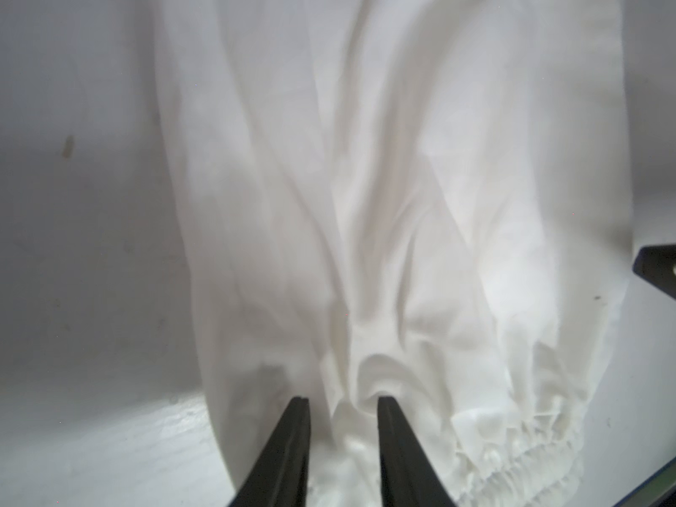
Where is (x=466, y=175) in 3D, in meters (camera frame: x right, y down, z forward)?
(0.066, -0.037, 0.143)

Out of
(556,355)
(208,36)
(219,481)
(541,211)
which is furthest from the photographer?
(556,355)

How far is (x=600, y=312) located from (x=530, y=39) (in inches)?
7.02

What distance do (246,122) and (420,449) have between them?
11.8cm

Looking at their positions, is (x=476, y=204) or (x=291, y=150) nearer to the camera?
(x=291, y=150)

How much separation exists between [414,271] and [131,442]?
0.135 meters

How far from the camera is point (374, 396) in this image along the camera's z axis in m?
0.143

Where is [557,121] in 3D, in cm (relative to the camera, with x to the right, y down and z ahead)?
(13.8, -7.8, 17.2)

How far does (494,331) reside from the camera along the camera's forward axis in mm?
159

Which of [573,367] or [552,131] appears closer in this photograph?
[552,131]

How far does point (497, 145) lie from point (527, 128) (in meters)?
0.029

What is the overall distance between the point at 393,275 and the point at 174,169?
10.1 centimetres

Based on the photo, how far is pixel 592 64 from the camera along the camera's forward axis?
0.596ft

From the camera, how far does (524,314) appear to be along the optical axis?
16.8 cm

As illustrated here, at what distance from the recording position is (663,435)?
0.256 m

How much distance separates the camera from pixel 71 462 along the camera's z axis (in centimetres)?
11.0

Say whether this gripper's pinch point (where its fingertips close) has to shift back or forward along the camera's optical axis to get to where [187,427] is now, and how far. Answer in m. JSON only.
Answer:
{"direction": "forward", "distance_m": 0.027}

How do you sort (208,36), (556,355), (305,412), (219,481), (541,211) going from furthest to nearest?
(556,355)
(541,211)
(219,481)
(208,36)
(305,412)

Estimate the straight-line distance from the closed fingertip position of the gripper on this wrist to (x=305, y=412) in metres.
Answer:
0.016

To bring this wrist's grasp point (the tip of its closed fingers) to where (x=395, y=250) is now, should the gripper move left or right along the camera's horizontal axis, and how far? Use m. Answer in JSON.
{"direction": "right", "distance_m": 0.024}

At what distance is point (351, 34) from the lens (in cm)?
11.9

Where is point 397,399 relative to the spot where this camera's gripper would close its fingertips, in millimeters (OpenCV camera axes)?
(28, 21, 51)

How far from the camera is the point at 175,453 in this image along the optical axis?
0.122 metres

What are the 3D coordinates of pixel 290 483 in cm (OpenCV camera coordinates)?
(-1.1, 5.0, 6.7)

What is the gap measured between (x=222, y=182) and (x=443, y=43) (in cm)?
11.7

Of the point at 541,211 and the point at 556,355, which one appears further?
the point at 556,355

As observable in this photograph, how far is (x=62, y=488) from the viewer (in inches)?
4.33
